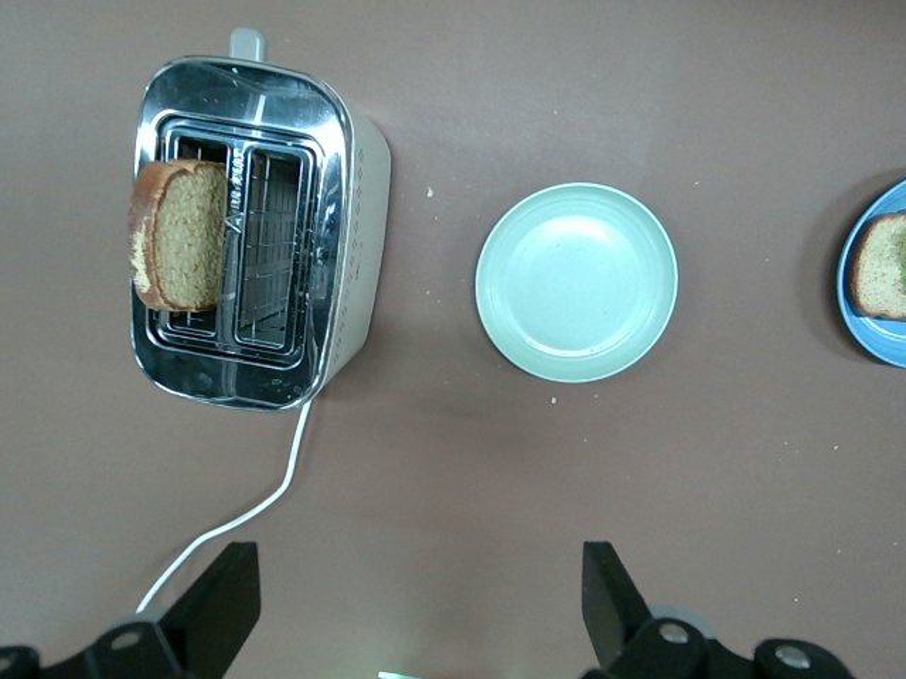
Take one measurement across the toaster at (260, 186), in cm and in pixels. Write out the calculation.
Physical size ≈ 24.2 cm
Edge pixels: (248, 407), (268, 66)
Apparent size = sqrt((268 - 248)^2 + (407 - 66)^2) = 342 px
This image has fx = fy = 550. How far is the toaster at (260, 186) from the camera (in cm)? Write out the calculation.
Depth = focal length * physical size / apparent size = 550 * 24.2 / 342 = 38.9 cm
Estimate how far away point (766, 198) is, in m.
0.54
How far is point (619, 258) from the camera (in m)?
0.55
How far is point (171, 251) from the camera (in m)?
0.36
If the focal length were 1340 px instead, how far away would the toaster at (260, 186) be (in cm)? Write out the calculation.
Depth = focal length * physical size / apparent size = 1340 * 24.2 / 342 = 94.8 cm
